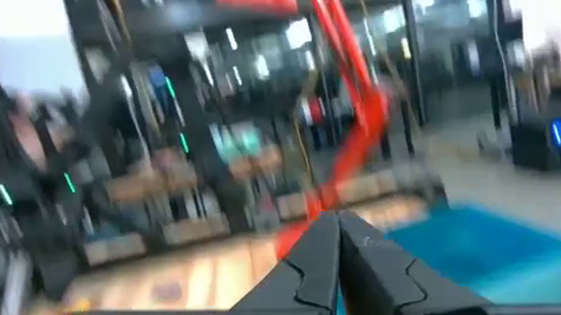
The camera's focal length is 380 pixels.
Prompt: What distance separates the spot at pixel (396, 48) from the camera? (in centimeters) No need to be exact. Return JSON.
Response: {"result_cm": 465}

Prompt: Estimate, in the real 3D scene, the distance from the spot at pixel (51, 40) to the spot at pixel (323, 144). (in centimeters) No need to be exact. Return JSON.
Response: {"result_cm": 297}

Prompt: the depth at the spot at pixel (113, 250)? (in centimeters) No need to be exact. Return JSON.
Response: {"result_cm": 79}

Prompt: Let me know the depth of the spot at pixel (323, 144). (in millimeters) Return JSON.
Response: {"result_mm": 4776}

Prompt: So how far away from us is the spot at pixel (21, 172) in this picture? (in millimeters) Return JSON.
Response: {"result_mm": 641}

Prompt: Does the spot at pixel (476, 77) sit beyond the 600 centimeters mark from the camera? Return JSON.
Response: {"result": false}

